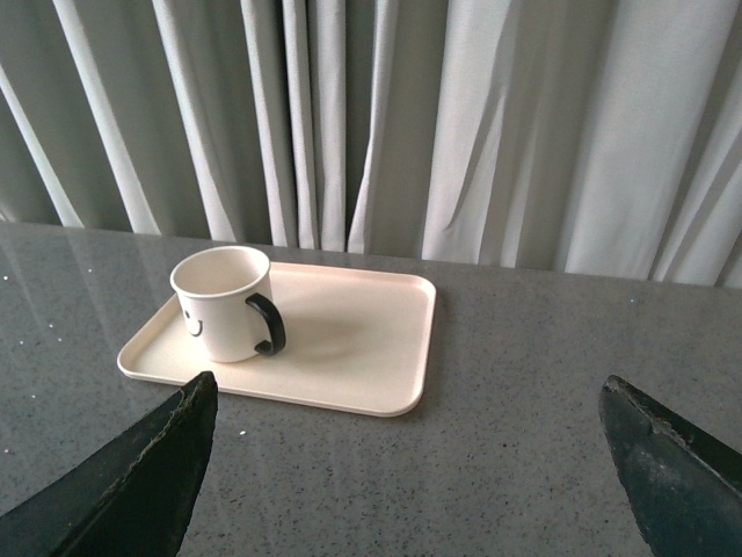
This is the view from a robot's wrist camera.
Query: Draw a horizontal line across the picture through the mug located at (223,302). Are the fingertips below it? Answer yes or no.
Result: yes
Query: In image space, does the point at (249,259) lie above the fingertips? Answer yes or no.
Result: yes
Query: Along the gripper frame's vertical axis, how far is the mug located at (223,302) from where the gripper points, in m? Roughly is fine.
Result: 0.15 m down
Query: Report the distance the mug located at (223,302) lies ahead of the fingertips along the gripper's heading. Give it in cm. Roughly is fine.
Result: around 27 cm
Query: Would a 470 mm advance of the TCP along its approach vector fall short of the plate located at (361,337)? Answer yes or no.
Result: no
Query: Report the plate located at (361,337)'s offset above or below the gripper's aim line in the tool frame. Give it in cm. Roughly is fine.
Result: 23 cm down
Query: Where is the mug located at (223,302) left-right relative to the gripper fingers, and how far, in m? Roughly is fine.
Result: 0.14 m left
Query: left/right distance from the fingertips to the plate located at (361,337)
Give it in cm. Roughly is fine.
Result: 2 cm left
